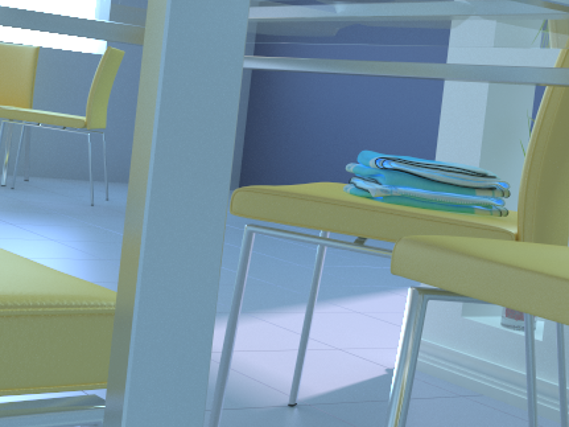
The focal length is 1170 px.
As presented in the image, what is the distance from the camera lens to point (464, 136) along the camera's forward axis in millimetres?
2329

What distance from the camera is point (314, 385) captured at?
2.15 metres

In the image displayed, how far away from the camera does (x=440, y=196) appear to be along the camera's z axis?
1.61 m

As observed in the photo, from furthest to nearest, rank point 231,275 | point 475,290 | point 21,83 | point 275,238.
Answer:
point 21,83 > point 275,238 > point 231,275 > point 475,290

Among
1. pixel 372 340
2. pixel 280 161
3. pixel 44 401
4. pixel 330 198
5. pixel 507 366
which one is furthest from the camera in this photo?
pixel 280 161

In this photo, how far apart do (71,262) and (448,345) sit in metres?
1.38

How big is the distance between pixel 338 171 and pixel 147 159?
5.94 meters

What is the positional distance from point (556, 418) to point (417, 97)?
3.84m

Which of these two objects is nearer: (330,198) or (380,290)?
(330,198)

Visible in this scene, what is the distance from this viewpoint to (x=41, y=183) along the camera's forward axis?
6049 millimetres

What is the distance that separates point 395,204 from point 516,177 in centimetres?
82

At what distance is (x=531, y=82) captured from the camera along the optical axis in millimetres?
1105

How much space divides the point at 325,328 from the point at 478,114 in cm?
71

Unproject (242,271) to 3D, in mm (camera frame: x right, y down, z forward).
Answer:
(-58, 79, 1601)

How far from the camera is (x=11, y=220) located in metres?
4.23

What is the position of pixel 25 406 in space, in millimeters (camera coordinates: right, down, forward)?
(-125, 93, 571)

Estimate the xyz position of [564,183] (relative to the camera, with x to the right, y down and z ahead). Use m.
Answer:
(0.38, -0.04, 1.58)

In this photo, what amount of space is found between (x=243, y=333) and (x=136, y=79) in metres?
4.28

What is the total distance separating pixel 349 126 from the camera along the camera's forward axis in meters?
6.26

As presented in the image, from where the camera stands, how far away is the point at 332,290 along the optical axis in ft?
11.1

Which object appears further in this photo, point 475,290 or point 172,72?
point 475,290

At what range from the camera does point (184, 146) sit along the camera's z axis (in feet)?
1.28

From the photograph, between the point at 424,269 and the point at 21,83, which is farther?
the point at 21,83
